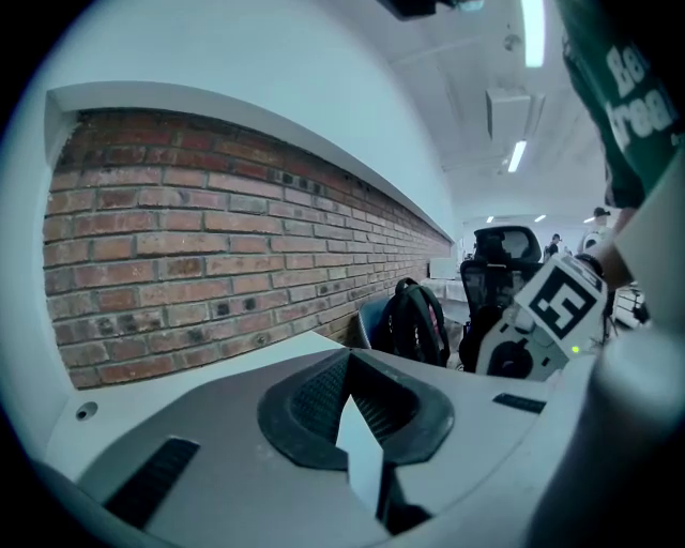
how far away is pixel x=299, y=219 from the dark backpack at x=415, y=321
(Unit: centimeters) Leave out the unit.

58.1

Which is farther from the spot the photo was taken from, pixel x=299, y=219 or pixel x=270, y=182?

pixel x=299, y=219

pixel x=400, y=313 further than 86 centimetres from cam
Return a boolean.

False

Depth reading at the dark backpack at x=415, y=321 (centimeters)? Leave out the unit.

58.6

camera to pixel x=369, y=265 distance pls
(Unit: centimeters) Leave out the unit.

89.7

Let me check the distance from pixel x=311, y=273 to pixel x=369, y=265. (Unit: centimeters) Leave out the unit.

39.6

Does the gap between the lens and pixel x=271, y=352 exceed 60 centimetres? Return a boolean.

False

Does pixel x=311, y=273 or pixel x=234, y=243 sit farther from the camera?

pixel x=311, y=273

